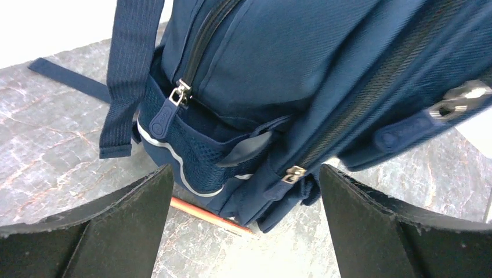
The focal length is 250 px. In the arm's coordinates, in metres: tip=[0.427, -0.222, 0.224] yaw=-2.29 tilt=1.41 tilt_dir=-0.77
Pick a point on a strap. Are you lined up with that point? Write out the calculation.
Strap: at (137, 14)
Spot straight below the gripper: (199, 232)
Offset right in the image ≈ -0.071 m
Offset up in the image ≈ 0.060 m
Image right, in the arm's axes = (cos(yaw), sin(yaw)) = (cos(-2.29), sin(-2.29)) = (-0.659, -0.752)
Image up, in the arm's axes = (-sin(yaw), cos(yaw)) = (0.752, -0.659)
Move = offset right × image right + offset up × image up = -0.071 × (-0.659, -0.752) + 0.060 × (0.752, -0.659) = (0.092, 0.014) m
Goal = tip + move = (0.427, -0.222) + (0.092, 0.014) = (0.519, -0.208) m
Length of the move = √(0.092² + 0.014²) = 0.093 m
Lined up (within 0.02 m)? 0.093 ≥ 0.02, so no
